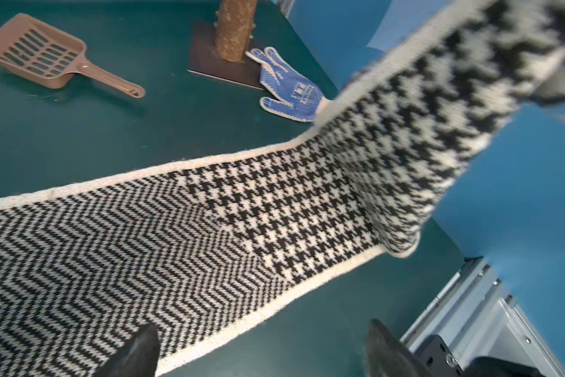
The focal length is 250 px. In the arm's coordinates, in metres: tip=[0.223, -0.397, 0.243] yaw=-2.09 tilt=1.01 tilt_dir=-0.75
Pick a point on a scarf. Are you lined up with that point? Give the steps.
Scarf: pixel (82, 251)
Spot straight below the gripper: (196, 319)
Gap right in the picture ≈ -0.130 m
Gap up in the picture ≈ 0.063 m
Picture right, in the arm's axes = (cos(yaw), sin(yaw)) = (cos(-2.09), sin(-2.09)) = (-0.496, -0.868)
Picture up, in the arm's axes = (-sin(yaw), cos(yaw)) = (0.868, -0.496)
Move = gap right * picture right + gap up * picture up = -0.130 * (-0.496, -0.868) + 0.063 * (0.868, -0.496) = (0.119, 0.082) m
Target = tip + move = (0.223, -0.397) + (0.119, 0.082) = (0.342, -0.315) m
Distance to move = sqrt(0.119^2 + 0.082^2) = 0.145 m
Lined up (within 0.02 m)? 0.145 >= 0.02, so no
